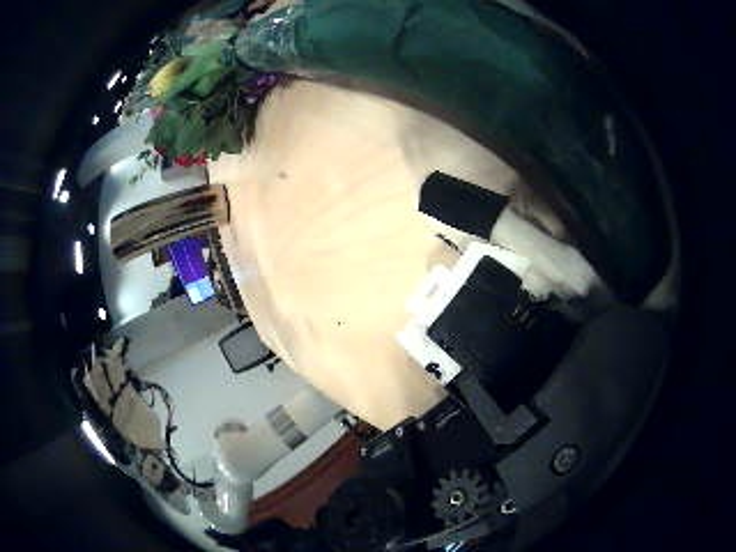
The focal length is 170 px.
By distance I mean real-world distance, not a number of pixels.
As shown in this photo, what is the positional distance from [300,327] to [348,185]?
7.19 inches

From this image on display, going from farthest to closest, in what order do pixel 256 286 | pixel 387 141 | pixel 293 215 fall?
1. pixel 256 286
2. pixel 293 215
3. pixel 387 141

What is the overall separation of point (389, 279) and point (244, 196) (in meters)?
0.240

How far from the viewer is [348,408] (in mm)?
214

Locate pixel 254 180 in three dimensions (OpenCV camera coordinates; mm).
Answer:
(-125, -105, 166)

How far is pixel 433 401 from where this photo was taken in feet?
0.308

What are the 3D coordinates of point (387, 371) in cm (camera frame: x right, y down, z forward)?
(1.8, 7.2, 11.6)

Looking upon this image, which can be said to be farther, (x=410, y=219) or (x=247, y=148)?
(x=247, y=148)

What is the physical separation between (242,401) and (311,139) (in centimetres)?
227.3

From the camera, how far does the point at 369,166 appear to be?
2.85 inches

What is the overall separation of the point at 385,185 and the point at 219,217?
0.390m

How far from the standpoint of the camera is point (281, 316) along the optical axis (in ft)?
0.820

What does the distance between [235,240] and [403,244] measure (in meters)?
0.394

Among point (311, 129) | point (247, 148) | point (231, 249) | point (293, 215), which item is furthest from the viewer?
point (231, 249)

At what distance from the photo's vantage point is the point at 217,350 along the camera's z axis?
1604mm

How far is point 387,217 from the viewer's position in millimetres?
76

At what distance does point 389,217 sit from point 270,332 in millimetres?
427

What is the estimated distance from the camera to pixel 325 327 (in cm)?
15.6

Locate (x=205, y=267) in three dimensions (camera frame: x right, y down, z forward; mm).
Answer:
(-1678, -40, 1465)

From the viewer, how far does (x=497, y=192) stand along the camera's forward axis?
0.146 feet

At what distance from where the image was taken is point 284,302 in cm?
21.5

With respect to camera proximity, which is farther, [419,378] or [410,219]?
[419,378]

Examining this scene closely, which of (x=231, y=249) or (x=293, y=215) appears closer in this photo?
(x=293, y=215)
